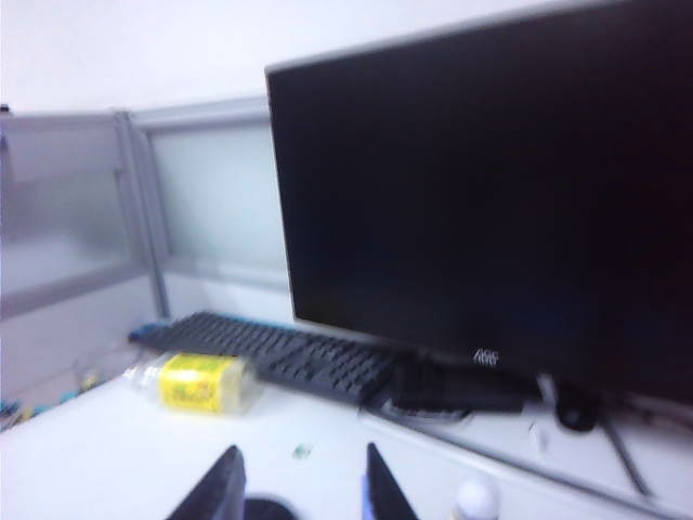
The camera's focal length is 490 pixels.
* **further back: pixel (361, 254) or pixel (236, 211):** Pixel (236, 211).
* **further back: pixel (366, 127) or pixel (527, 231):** Pixel (366, 127).
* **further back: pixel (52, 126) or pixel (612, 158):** Pixel (52, 126).
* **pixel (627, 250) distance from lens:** 0.396 m.
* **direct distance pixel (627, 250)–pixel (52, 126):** 0.849 m.
